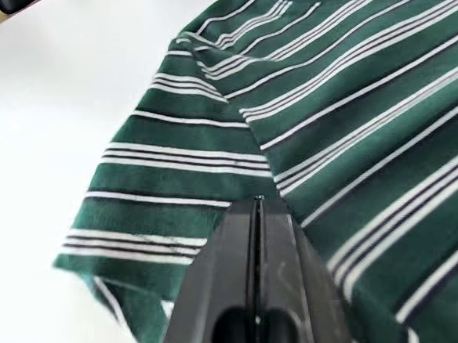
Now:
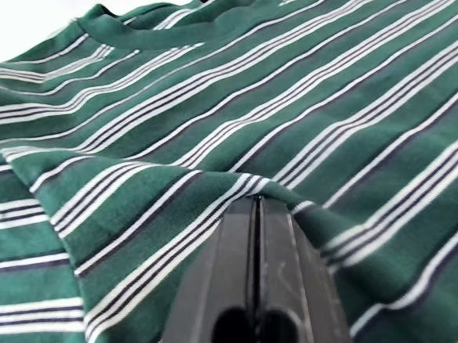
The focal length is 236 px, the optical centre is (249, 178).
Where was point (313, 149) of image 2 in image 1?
out of view
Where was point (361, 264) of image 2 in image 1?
moved
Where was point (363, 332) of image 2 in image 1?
on the gripper
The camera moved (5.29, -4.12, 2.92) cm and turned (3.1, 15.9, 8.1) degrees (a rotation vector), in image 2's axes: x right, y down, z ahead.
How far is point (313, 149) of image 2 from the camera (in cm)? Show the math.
In image 1: out of view, so can't triangulate
Depth by eye ~ 9.9 cm
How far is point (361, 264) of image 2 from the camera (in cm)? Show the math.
In image 1: it moved, so can't triangulate
Depth by eye ~ 7.2 cm
